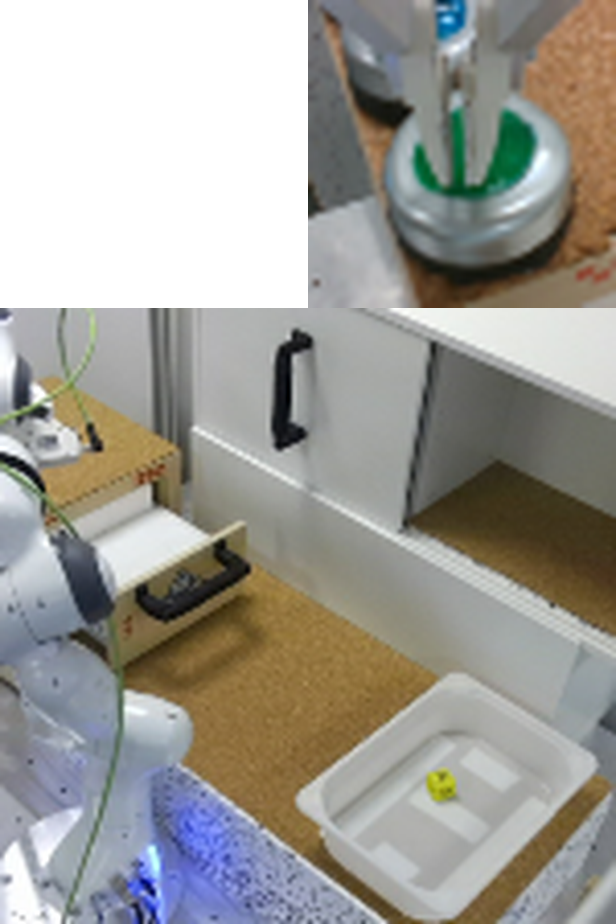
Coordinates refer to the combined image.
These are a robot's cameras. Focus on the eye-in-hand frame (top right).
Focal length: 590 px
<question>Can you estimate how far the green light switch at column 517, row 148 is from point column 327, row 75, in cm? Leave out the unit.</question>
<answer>113.4</answer>
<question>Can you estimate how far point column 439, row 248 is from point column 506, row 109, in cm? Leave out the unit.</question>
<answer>5.8</answer>
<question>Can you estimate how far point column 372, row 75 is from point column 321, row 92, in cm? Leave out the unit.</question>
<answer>110.0</answer>
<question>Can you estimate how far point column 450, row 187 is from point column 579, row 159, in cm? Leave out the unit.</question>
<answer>7.5</answer>
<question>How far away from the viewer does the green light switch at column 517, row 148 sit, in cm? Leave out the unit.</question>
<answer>20.5</answer>
